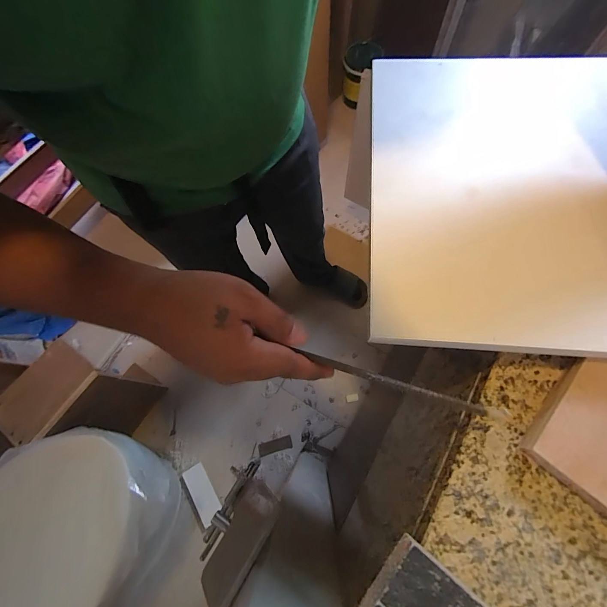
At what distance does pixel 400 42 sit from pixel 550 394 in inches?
76.72

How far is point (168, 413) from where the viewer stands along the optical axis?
111.5 centimetres

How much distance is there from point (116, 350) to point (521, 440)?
1.307 metres

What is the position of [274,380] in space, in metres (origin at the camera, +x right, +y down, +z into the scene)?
(-0.108, 0.285, 1.125)

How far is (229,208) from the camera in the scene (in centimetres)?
54.2

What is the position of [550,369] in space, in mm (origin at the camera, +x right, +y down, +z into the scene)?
(203, 54, 251)

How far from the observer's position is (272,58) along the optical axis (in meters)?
0.247

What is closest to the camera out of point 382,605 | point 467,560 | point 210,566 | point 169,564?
point 382,605

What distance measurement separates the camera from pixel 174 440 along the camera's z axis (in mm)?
1078

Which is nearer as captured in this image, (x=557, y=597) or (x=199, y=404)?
(x=557, y=597)

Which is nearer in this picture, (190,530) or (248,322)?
(248,322)

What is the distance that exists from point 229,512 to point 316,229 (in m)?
0.610

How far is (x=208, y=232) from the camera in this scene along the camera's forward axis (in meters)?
0.617

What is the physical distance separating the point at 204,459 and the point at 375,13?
2.164 metres

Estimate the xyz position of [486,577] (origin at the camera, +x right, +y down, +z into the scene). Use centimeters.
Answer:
(12.5, 18.7, 20.9)

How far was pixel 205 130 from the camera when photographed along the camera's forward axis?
263mm

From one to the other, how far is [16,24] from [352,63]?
1.647 meters

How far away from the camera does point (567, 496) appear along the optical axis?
22.1cm

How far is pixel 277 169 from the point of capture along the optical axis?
55.6 centimetres

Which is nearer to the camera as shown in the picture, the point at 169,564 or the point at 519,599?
the point at 519,599

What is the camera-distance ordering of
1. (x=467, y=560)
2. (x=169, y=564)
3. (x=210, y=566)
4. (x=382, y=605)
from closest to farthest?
(x=382, y=605) < (x=467, y=560) < (x=210, y=566) < (x=169, y=564)

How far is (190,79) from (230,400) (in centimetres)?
106.4

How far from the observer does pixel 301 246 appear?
31.29 inches
